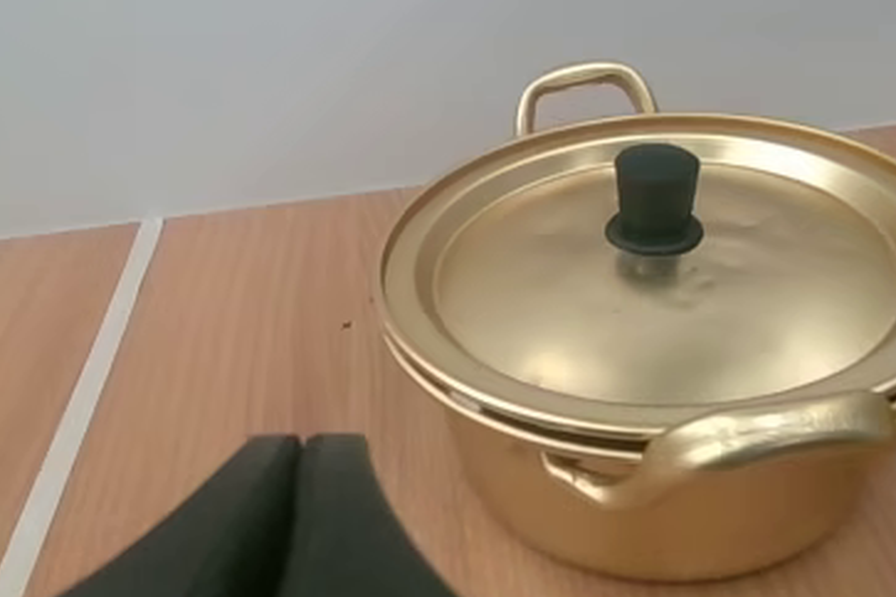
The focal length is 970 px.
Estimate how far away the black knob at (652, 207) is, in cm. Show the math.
Real size ≈ 3.3 cm
Edges: (652, 144), (652, 255)
Size in pixels = 255 − 144 = 111 px
Distance from the camera = focal length × real size ÷ size in pixels = 970 × 3.3 ÷ 111 = 28.8 cm
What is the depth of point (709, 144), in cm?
33.3
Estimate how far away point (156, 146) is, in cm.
48.0
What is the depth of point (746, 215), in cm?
29.8
